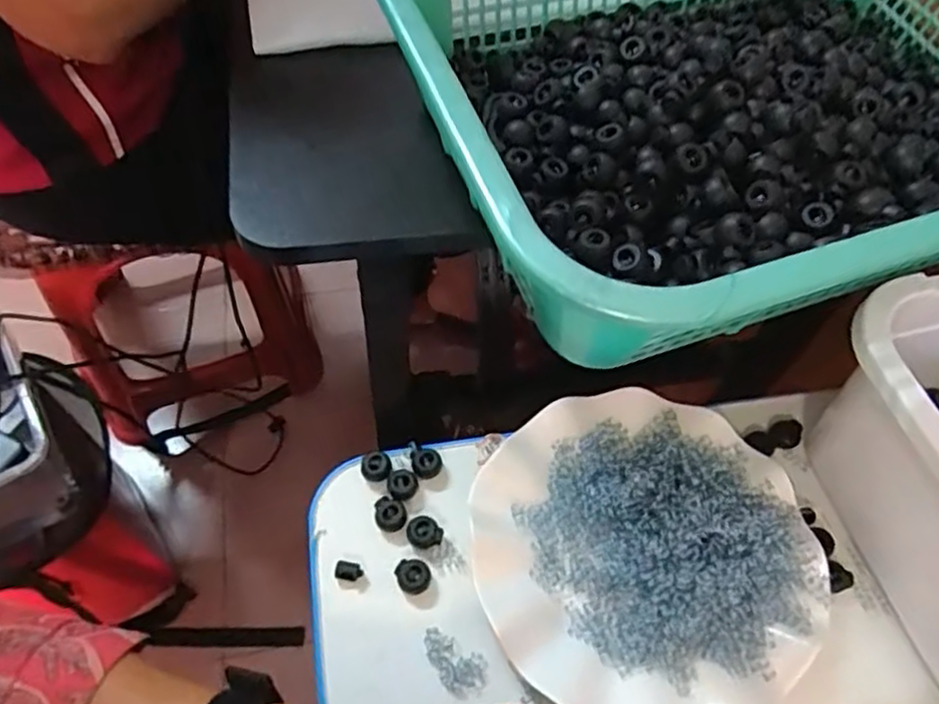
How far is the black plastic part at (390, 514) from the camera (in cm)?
39.0
